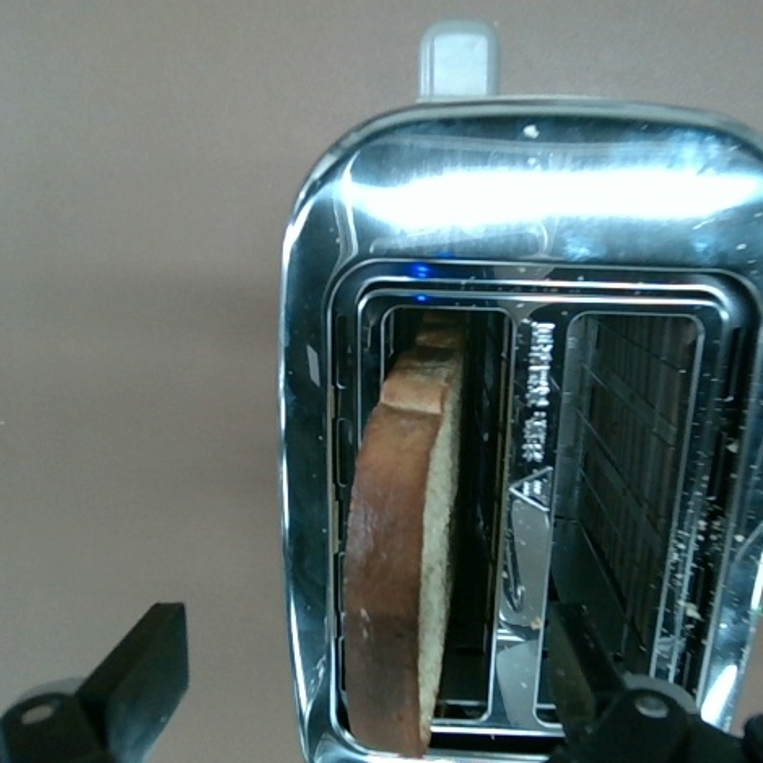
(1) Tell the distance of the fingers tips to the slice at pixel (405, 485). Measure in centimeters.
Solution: 4.2
